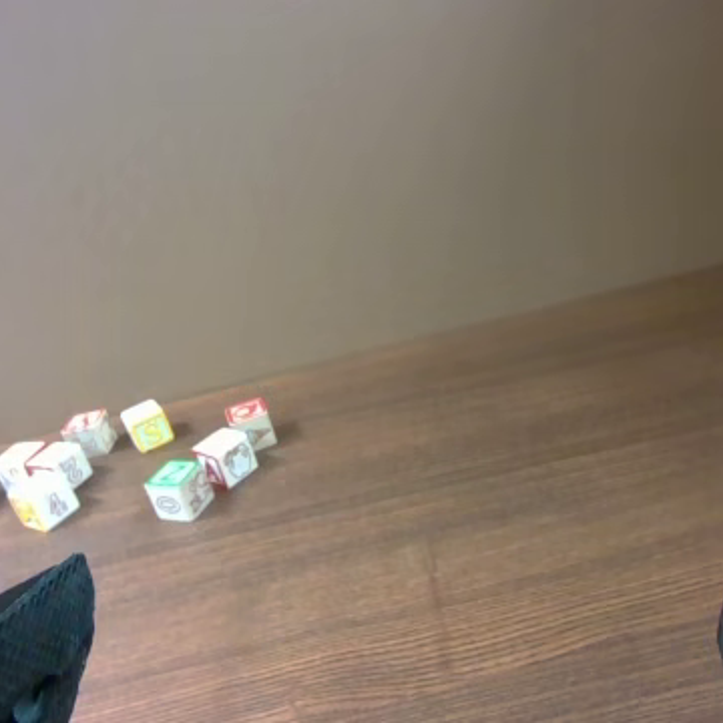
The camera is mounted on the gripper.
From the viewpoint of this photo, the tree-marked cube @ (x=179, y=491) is 43 cm away.
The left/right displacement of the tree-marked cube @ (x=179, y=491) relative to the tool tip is 15 cm to the left.
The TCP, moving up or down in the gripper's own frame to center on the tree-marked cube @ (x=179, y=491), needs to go 19 cm down.
